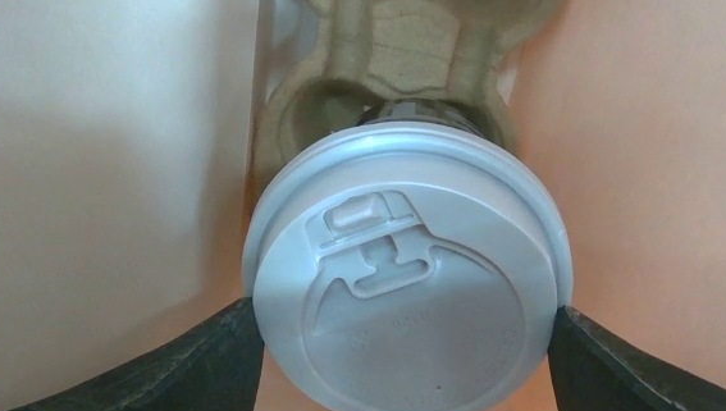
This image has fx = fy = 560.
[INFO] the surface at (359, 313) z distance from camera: 5.3 inches
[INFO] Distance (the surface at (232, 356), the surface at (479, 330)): 2.3 inches
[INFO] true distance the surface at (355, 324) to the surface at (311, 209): 1.3 inches
